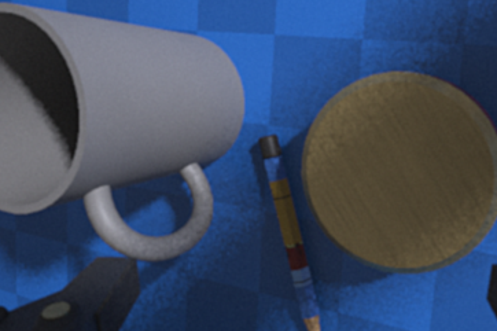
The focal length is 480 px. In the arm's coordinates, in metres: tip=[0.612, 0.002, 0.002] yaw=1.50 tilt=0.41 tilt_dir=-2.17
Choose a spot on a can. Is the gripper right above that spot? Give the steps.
Can: at (404, 172)
Going straight down, the gripper lands at: (390, 198)
Offset right in the picture ≈ 0.005 m
Offset up in the picture ≈ 0.011 m
Picture right, in the arm's axes = (cos(yaw), sin(yaw)) = (cos(1.50), sin(1.50)) = (0.071, 0.997)
Picture up, in the arm's axes = (-sin(yaw), cos(yaw)) = (-0.997, 0.071)
Move = offset right × picture right + offset up × picture up = 0.005 × (0.071, 0.997) + 0.011 × (-0.997, 0.071) = (-0.011, 0.006) m
Target = tip + move = (0.612, 0.002) + (-0.011, 0.006) = (0.601, 0.008) m
Distance to move = √((-0.011)² + 0.006²) = 0.013 m
Lined up (within 0.02 m)? 0.013 < 0.02, so yes
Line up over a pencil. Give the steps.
Pencil: at (291, 235)
Going straight down, the gripper lands at: (390, 198)
Offset right in the picture ≈ -0.055 m
Offset up in the picture ≈ -0.030 m
Picture right, in the arm's axes = (cos(yaw), sin(yaw)) = (cos(1.50), sin(1.50)) = (0.071, 0.997)
Picture up, in the arm's axes = (-sin(yaw), cos(yaw)) = (-0.997, 0.071)
Move = offset right × picture right + offset up × picture up = -0.055 × (0.071, 0.997) + (-0.030) × (-0.997, 0.071) = (0.026, -0.057) m
Target = tip + move = (0.612, 0.002) + (0.026, -0.057) = (0.638, -0.055) m
Distance to move = √(0.026² + (-0.057)²) = 0.063 m
Lined up already (within 0.02 m)? 0.063 ≥ 0.02, so no
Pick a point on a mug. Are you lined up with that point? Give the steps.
Mug: at (125, 116)
Going straight down, the gripper lands at: (390, 198)
Offset right in the picture ≈ -0.088 m
Offset up in the picture ≈ 0.034 m
Picture right, in the arm's axes = (cos(yaw), sin(yaw)) = (cos(1.50), sin(1.50)) = (0.071, 0.997)
Picture up, in the arm's axes = (-sin(yaw), cos(yaw)) = (-0.997, 0.071)
Move = offset right × picture right + offset up × picture up = -0.088 × (0.071, 0.997) + 0.034 × (-0.997, 0.071) = (-0.040, -0.085) m
Target = tip + move = (0.612, 0.002) + (-0.040, -0.085) = (0.572, -0.083) m
Distance to move = √((-0.040)² + (-0.085)²) = 0.094 m
Lined up (within 0.02 m)? 0.094 ≥ 0.02, so no
